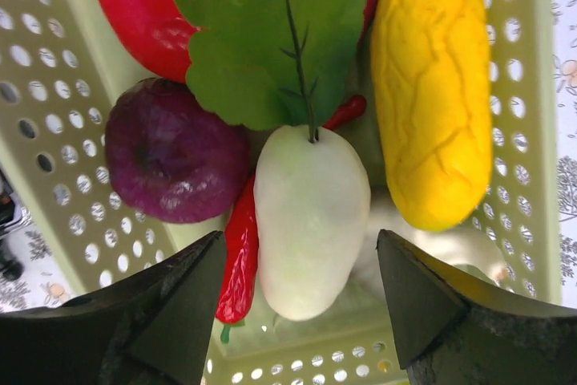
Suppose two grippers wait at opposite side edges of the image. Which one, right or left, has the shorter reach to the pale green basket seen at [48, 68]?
Left.
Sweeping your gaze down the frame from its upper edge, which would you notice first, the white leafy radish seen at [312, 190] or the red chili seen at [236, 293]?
The white leafy radish.
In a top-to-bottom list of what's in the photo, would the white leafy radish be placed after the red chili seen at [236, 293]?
No.
